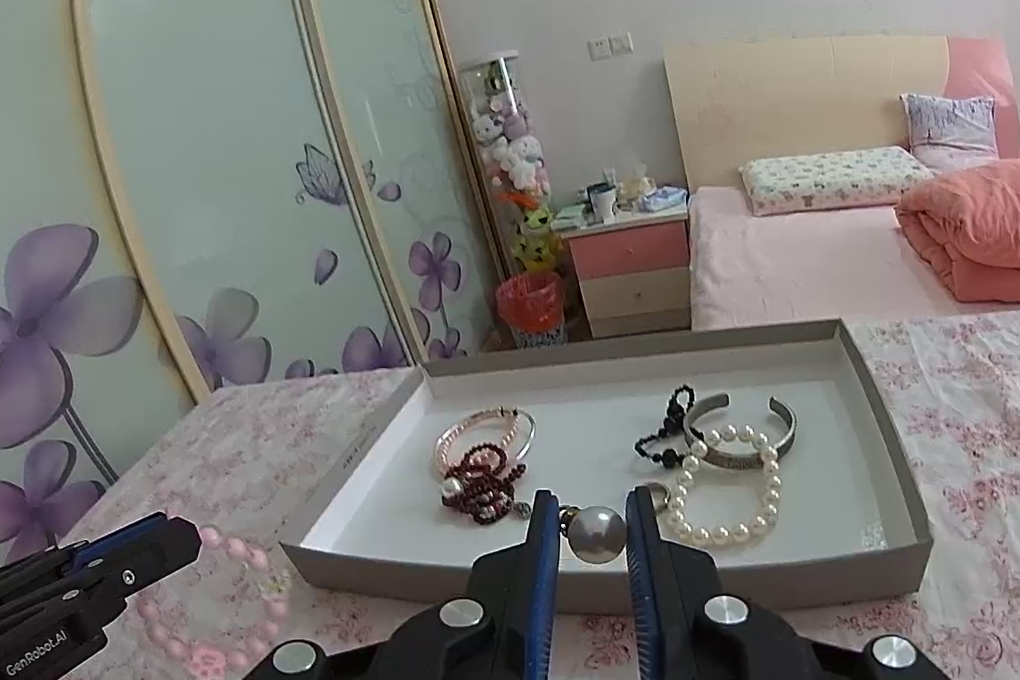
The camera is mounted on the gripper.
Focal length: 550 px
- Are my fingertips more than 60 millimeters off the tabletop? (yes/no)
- Yes
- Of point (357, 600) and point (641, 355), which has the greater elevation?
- Point (641, 355)
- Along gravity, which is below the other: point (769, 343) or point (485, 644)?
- Point (769, 343)
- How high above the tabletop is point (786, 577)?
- About 27 millimeters
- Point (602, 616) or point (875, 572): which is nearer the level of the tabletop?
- Point (602, 616)
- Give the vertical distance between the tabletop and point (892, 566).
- About 26 millimeters
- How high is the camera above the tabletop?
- About 206 millimeters
